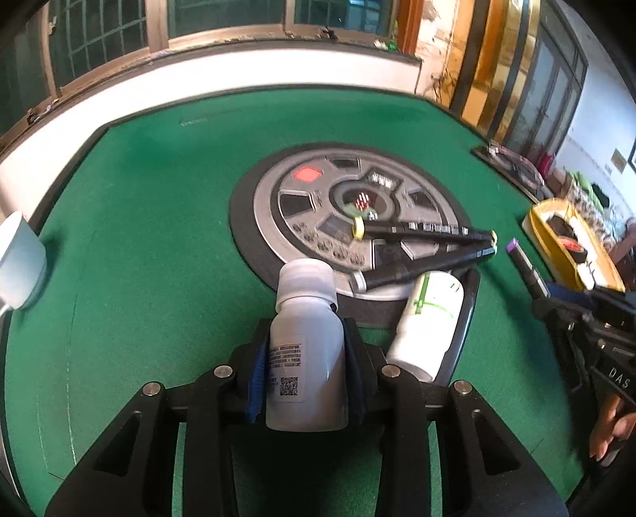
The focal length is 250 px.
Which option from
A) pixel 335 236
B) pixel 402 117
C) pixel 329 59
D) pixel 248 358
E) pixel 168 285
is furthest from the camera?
pixel 329 59

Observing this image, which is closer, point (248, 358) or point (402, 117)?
point (248, 358)

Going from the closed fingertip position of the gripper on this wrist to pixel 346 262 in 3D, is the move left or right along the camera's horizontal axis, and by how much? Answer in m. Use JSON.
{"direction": "right", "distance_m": 0.027}

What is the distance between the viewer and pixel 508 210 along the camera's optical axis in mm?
234

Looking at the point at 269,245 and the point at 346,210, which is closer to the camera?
the point at 269,245

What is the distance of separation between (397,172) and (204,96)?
0.439 meters

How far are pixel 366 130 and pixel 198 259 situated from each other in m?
0.288

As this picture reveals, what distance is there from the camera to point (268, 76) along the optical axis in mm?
895

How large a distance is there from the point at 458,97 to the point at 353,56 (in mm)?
738

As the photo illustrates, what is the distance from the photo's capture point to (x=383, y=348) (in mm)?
131

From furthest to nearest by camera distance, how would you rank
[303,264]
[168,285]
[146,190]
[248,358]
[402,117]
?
[402,117] > [146,190] > [168,285] > [303,264] > [248,358]

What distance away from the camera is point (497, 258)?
180 millimetres

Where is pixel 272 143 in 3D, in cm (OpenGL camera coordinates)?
(-4.0, 14.0, -26.4)

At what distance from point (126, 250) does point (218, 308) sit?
10.1 centimetres

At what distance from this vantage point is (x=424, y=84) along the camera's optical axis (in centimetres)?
109.6

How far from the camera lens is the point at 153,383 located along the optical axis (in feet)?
0.202

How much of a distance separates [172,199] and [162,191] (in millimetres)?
22

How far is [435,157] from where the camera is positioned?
0.285m

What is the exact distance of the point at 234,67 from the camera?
80.6cm

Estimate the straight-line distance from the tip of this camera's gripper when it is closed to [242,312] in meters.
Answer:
0.039

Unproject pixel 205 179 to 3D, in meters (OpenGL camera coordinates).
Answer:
(-0.098, 0.081, -0.216)

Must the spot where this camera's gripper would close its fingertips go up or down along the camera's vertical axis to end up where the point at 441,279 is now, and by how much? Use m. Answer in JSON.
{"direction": "up", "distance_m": 0.026}

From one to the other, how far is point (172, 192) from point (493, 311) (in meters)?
0.297

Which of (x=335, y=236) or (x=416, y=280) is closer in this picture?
(x=416, y=280)

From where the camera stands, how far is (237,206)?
19.2 centimetres

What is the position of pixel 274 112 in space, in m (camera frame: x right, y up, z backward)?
(-0.049, 0.236, -0.332)

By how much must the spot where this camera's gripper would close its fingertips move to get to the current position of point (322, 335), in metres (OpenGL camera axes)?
(0.006, 0.007, 0.040)
